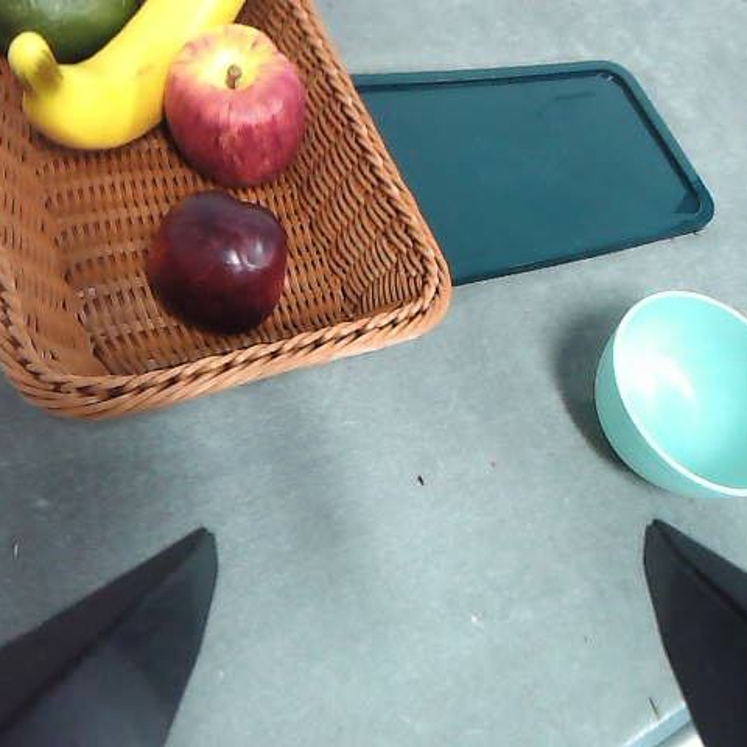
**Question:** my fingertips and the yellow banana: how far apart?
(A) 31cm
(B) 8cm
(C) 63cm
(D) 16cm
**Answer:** A

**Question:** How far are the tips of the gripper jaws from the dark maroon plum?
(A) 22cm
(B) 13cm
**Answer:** A

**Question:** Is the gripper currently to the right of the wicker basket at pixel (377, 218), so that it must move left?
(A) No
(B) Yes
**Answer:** B

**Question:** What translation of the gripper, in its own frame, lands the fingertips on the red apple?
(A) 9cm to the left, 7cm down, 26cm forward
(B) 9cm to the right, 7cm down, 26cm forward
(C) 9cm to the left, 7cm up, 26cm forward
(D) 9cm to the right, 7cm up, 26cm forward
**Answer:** C

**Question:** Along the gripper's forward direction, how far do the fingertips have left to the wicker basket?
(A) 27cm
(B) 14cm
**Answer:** A

